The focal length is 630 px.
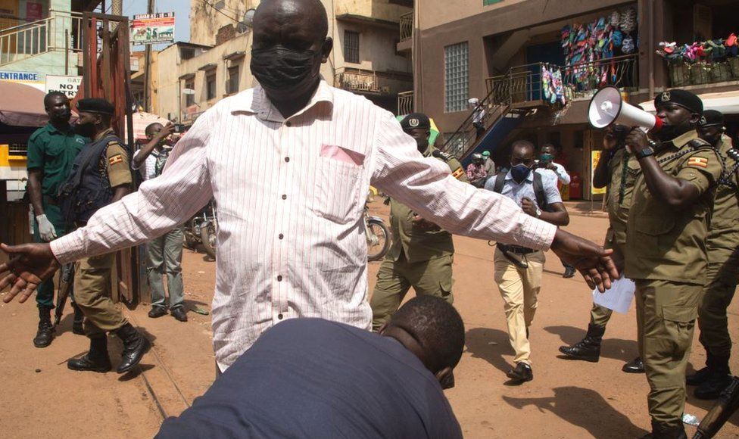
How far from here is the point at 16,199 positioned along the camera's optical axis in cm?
766

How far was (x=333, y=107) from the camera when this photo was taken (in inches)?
81.5

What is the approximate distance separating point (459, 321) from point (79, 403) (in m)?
3.44

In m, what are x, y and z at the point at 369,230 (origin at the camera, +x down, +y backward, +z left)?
(0.17, -9.95, 0.01)

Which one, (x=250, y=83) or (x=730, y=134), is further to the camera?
(x=250, y=83)

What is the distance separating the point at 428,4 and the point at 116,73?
18.0m

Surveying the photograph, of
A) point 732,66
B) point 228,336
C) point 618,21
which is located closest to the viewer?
point 228,336

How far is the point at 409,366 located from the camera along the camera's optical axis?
141 cm

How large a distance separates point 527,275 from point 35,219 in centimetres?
430

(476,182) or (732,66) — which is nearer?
(476,182)

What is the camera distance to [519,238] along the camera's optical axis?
217 centimetres

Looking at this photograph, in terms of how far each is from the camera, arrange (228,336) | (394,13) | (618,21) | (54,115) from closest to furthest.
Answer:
(228,336)
(54,115)
(618,21)
(394,13)

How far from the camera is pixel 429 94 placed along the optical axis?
2258 cm

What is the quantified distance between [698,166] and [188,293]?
5.80 meters

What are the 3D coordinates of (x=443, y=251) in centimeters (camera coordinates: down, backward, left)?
(23, -448, -52)

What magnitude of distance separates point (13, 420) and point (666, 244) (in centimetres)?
403

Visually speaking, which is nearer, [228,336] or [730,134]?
[228,336]

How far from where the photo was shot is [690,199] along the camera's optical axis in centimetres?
335

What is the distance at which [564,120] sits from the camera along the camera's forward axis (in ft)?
60.3

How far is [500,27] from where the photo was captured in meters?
19.9

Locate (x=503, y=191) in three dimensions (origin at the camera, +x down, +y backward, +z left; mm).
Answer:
(-229, -5102, -1077)

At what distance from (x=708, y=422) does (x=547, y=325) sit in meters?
2.92

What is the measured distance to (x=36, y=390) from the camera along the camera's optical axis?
14.4ft
